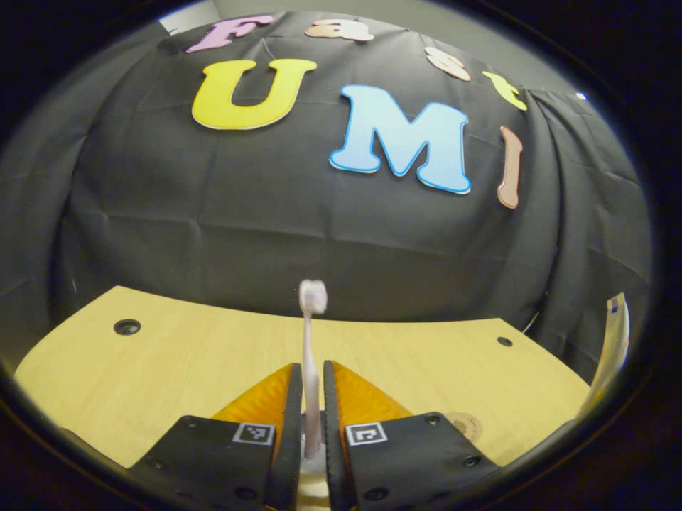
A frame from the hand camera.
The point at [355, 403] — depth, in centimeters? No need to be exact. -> Approximately 8 centimeters.
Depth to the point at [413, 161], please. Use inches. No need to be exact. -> That's 19 inches.
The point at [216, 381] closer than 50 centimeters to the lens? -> Yes
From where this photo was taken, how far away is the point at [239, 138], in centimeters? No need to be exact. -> It's roughly 39 centimeters from the lens.
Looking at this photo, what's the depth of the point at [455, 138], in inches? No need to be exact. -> 19 inches or so.
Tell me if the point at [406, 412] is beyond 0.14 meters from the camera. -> No
